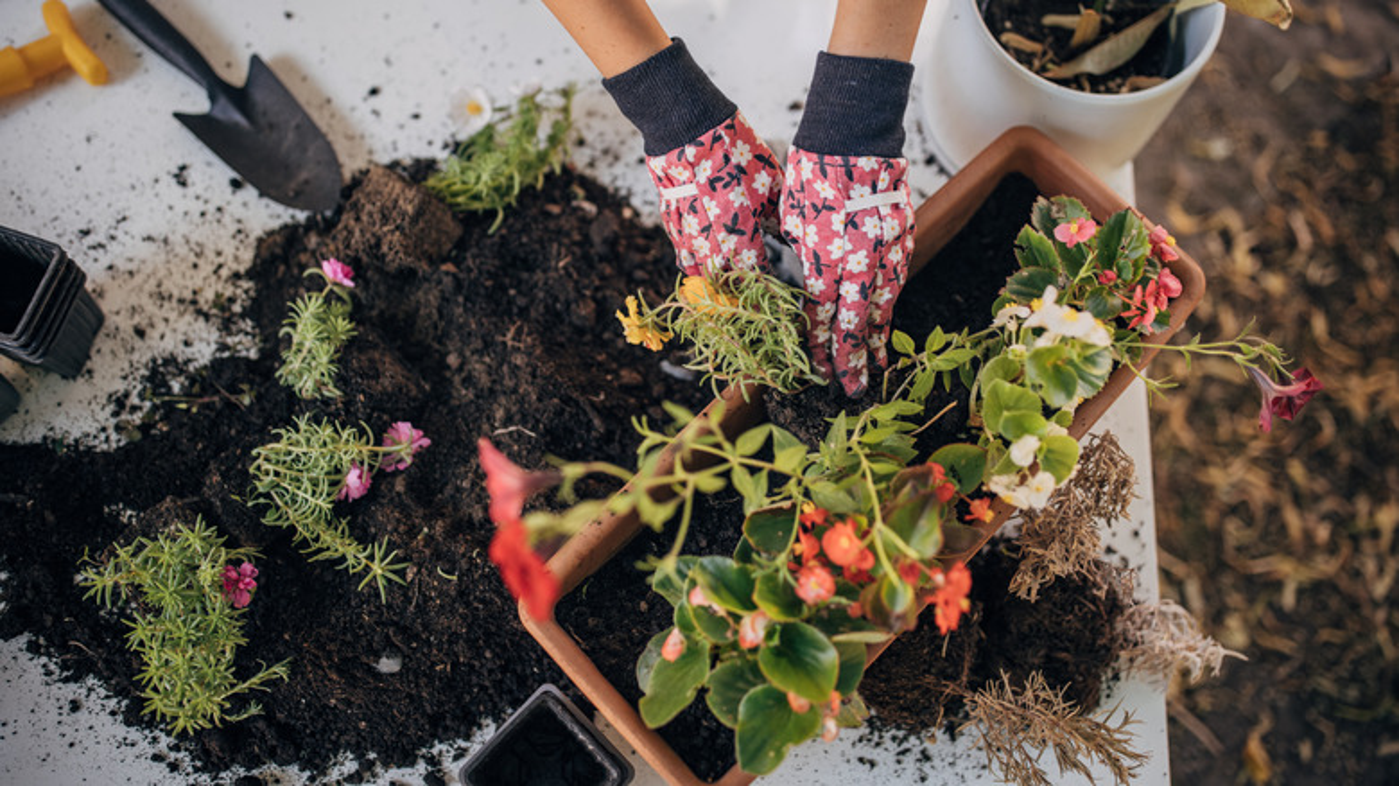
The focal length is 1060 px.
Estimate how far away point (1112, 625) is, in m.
0.776
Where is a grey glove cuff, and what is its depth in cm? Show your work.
Location: (669, 99)
Opposite edges: (603, 79), (727, 119)
Size in pixels = sqrt((727 - 603)**2 + (119 - 79)**2) = 130 px
Physical size ~ 8.5 cm
Depth = focal length * physical size / size in pixels = 1060 * 8.5 / 130 = 69.3 cm
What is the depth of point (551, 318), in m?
0.831
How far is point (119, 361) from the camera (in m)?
0.854
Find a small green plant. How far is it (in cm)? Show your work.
Location: (183, 621)
Opposite edges: (155, 539), (221, 724)
Size in pixels = sqrt((221 - 155)**2 + (724 - 539)**2) = 196 px
Physical size ~ 13.7 cm
Depth = focal length * physical size / size in pixels = 1060 * 13.7 / 196 = 74.1 cm
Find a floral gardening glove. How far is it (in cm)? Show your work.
Location: (852, 210)
Opposite edges: (849, 393), (856, 60)
Size in pixels = sqrt((856 - 849)**2 + (393 - 60)**2) = 333 px
Physical size ~ 21.3 cm
Depth = focal length * physical size / size in pixels = 1060 * 21.3 / 333 = 67.8 cm
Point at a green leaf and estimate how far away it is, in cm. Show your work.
Location: (673, 684)
Opposite edges: (646, 724), (702, 645)
Size in pixels = sqrt((702 - 646)**2 + (724 - 645)**2) = 97 px
Physical size ~ 5.3 cm
Depth = focal length * physical size / size in pixels = 1060 * 5.3 / 97 = 57.9 cm
